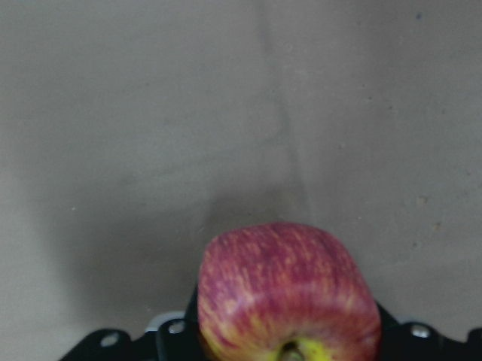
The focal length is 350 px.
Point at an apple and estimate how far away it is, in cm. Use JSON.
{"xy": [285, 296], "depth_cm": 10.6}
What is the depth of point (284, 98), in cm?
15.6
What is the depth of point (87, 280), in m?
0.18
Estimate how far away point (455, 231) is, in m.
0.17
